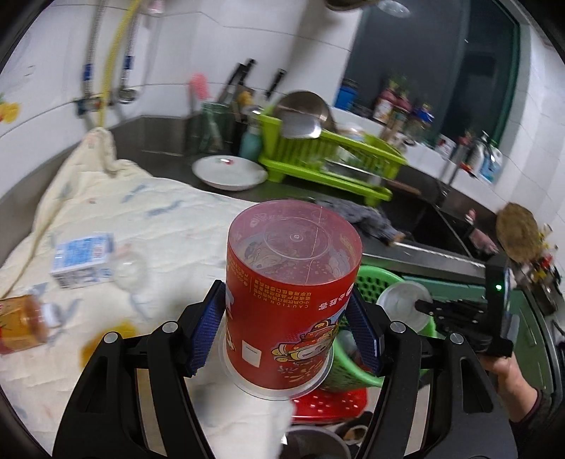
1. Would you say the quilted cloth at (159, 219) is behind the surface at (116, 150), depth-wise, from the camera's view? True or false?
false
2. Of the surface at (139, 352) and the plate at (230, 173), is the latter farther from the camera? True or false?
true
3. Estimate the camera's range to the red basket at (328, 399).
about 40.3 centimeters
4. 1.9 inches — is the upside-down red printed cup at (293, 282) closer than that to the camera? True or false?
false
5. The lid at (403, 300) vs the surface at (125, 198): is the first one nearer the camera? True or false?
true
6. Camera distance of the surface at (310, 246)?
about 8.4 centimeters
